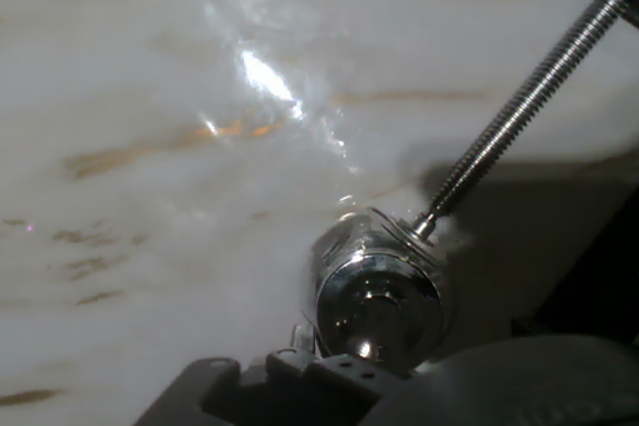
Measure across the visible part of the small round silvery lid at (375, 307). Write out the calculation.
Actual size ≈ 5.4 cm
Endpoints: (319, 293), (444, 325)
Size in the image = √((444 − 319)² + (325 − 293)²) = 129 px
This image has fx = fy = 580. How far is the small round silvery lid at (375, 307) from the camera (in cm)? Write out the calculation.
Distance = focal length × actual size ÷ size in the image = 580 × 5.4 ÷ 129 = 24.3 cm
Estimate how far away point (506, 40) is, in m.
0.31
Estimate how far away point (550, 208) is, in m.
0.32
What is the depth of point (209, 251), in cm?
33.1
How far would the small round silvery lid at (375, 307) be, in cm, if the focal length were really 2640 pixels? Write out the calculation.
Distance = focal length × actual size ÷ size in the image = 2640 × 5.4 ÷ 129 = 110.5 cm
